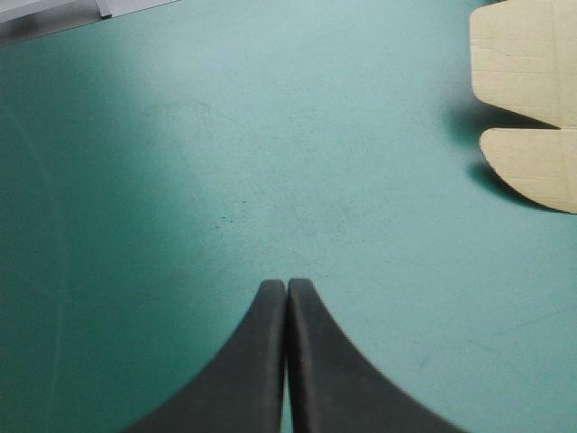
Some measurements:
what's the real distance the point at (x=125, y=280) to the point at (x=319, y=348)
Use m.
I'd say 0.397 m.
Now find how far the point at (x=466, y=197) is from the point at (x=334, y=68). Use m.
Around 0.247 m, point to point.
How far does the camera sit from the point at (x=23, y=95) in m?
The point at (x=23, y=95) sits about 0.594 m away.
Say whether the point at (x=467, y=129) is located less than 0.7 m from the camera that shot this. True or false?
True
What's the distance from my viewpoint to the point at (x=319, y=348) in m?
The point at (x=319, y=348) sits about 0.082 m away.
